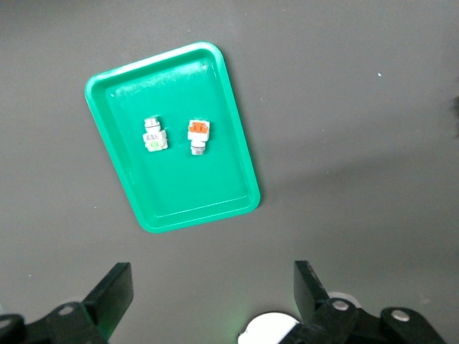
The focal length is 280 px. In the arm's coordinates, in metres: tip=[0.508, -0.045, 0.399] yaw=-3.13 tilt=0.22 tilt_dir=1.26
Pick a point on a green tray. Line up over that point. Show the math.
Green tray: pixel (166, 194)
Going straight down, the gripper lands at: (239, 150)
Offset right in the picture ≈ -0.159 m
Offset up in the picture ≈ -0.101 m
Picture right, in the arm's axes = (cos(yaw), sin(yaw)) = (cos(-3.13), sin(-3.13)) = (-1.000, -0.012)
Picture up, in the arm's axes = (-sin(yaw), cos(yaw)) = (0.012, -1.000)
Move = offset right · picture right + offset up · picture up = -0.159 · (-1.000, -0.012) + (-0.101) · (0.012, -1.000) = (0.158, 0.103) m
Goal = tip + move = (0.508, -0.045) + (0.158, 0.103) = (0.666, 0.058) m
Length of the move = √(0.158² + 0.103²) = 0.189 m
Lined up before moving (within 0.02 m)? 0.189 ≥ 0.02, so no
